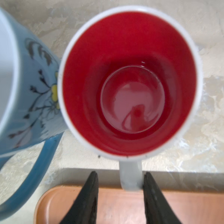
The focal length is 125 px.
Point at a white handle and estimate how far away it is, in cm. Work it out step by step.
Position in the image: (130, 178)
Endpoints: (119, 176), (142, 175)
Size in pixels = sqrt((142 - 119)^2 + (176 - 175)^2) = 23 px
Real size ≈ 1.5 cm
Distance from the camera = focal length * real size / size in pixels = 125 * 1.5 / 23 = 8.2 cm
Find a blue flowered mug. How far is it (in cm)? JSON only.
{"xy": [36, 92], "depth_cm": 6.4}
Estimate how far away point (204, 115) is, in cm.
14.2
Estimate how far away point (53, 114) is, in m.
0.081
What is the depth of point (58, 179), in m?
0.156
